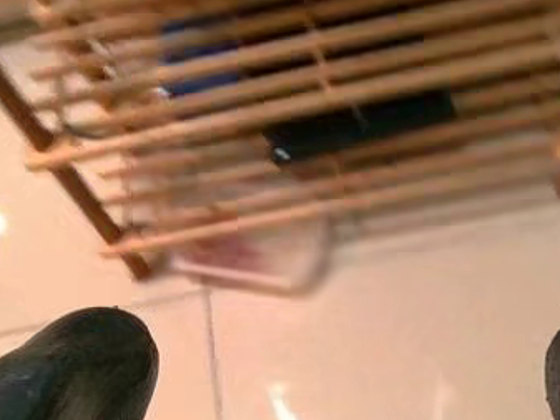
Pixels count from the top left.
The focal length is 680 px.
**Question:** Tell me how far into the scene the surface at [289, 218] sits, measured from the camera. (Unit: millimeters)
**Answer:** 850 mm from the camera.

**Question:** Guess how far the surface at [298, 299] is from the lens. (Unit: millimeters)
**Answer:** Depth: 833 mm.

**Question:** Tell me the distance between the camera and the wooden rack located at [308, 95]. (Unit: millimeters)
**Answer:** 690 mm or so.

